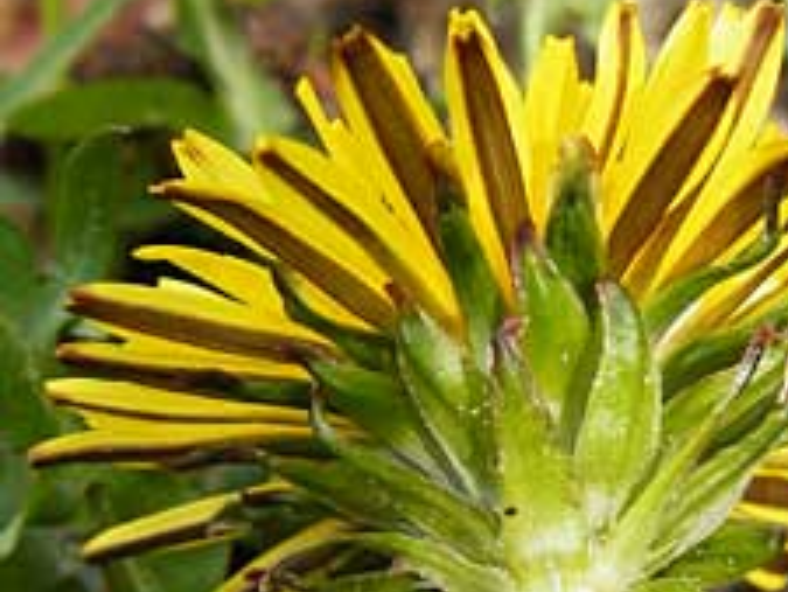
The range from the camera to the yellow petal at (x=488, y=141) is 5 inches.
